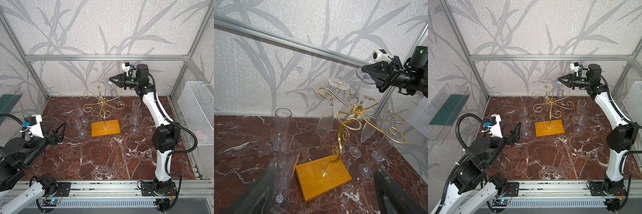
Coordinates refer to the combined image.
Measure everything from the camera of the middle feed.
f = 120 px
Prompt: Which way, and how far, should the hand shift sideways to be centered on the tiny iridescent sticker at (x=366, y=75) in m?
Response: 0.137 metres to the right

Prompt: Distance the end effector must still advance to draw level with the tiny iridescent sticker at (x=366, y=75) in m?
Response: ~0.315 metres

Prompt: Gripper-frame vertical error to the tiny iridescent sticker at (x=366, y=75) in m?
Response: 0.001 metres up

